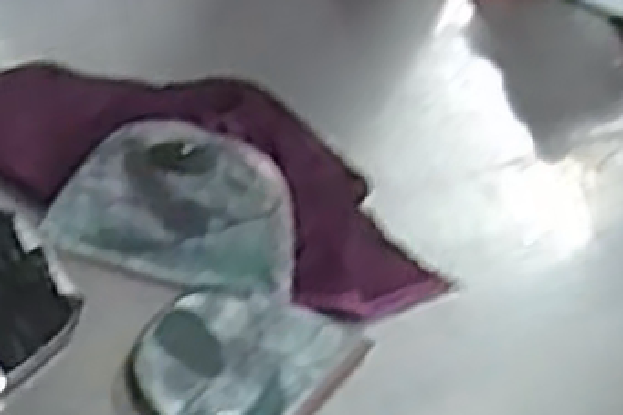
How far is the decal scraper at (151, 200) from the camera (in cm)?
44.8
